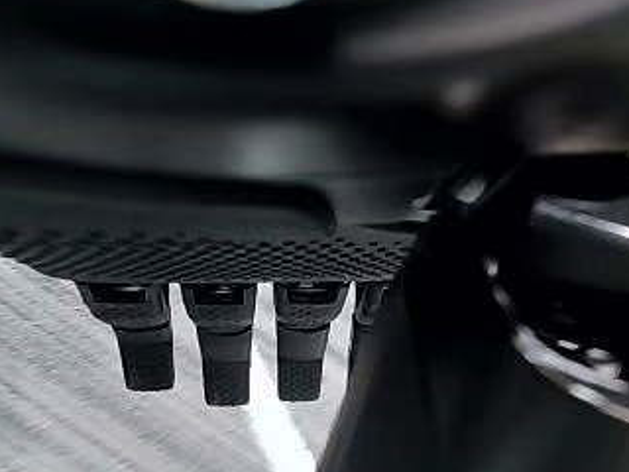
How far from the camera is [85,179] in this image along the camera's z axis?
0.211ft

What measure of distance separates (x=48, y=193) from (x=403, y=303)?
1.66 inches

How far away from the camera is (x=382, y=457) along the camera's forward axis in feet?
0.228

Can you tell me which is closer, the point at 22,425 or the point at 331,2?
the point at 331,2

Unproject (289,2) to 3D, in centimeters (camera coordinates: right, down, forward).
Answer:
(-0.2, -1.8, 5.2)

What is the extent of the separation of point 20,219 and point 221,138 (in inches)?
1.16

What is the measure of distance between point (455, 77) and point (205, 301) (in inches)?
3.30

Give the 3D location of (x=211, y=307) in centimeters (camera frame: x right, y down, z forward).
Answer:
(-2.3, 1.6, 13.2)

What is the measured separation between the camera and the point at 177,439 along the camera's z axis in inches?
22.70

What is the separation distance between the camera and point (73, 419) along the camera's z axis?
556 mm

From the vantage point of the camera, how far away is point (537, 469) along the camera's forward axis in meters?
0.058

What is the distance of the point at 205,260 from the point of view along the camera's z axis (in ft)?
0.293

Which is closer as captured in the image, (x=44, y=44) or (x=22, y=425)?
(x=44, y=44)

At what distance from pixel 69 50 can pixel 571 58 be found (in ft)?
0.144

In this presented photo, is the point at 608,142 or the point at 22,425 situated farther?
the point at 22,425

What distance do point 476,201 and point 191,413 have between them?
57.4 cm

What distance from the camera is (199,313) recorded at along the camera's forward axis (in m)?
0.136

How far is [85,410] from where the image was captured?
0.562 metres

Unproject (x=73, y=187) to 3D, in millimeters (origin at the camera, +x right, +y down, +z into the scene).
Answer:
(-26, -5, 65)

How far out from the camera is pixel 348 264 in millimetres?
91
